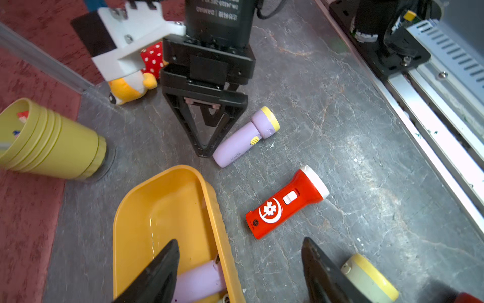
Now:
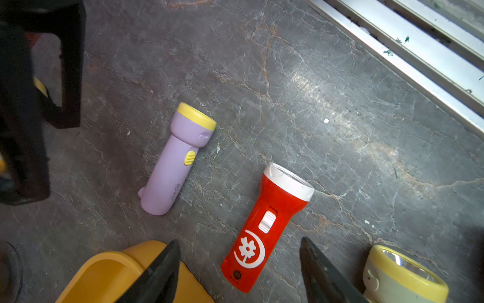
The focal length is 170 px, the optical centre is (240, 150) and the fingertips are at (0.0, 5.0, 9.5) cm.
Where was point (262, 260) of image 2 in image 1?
[276, 220]
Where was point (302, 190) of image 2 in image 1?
[322, 189]
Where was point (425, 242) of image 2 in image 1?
[398, 274]
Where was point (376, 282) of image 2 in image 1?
[349, 269]
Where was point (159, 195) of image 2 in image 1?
[226, 153]
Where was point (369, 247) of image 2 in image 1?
[353, 254]
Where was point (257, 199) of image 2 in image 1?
[288, 183]
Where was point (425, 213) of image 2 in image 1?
[406, 254]
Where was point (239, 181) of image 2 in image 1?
[278, 171]
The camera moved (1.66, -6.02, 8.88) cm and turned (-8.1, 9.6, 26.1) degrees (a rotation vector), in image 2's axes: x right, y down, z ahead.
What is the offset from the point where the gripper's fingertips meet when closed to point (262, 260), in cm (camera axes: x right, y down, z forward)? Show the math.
Match in image 1: (276, 220)
Lens distortion: small
With the camera's turn undone = (276, 220) rotated by (8.1, -9.6, -26.1) degrees = (267, 177)
Shift in y = 177 − 260 = -83 px
Pixels from centre = 177 − 150 = 27 px
Depth = (focal length × move down − pixels from centre × move ahead) / shift = (170 × (-6.02) − 27 × 8.88) / (-83) = (-1023.4 − 239.76) / (-83) = -1263.16 / (-83) = 15.2 cm
Right of the camera ≈ 2.0 cm
Down from the camera ≈ 9.2 cm
Offset = (right, down, depth) − fingertips = (2.0, 9.2, 15.2) − (0.0, 5.0, 9.5) = (2.0, 4.2, 5.7) cm
Between the fingers? no
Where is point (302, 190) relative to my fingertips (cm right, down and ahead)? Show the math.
Match in image 1: (322, 189)
Lens distortion: small
With the camera's turn undone = (322, 189) rotated by (8.1, -9.6, -26.1) degrees = (292, 133)
Shift in y = 133 − 190 = -57 px
Pixels from centre = 133 − 150 = -17 px
Depth = (focal length × move down − pixels from centre × move ahead) / shift = (170 × (-6.02) − (-17) × 8.88) / (-57) = (-1023.4 − (-150.96)) / (-57) = -872.44 / (-57) = 15.3 cm
Right of the camera ≈ 5.6 cm
Down from the camera ≈ 3.4 cm
Offset = (right, down, depth) − fingertips = (5.6, 3.4, 15.3) − (0.0, 5.0, 9.5) = (5.6, -1.6, 5.8) cm
Between the fingers? no
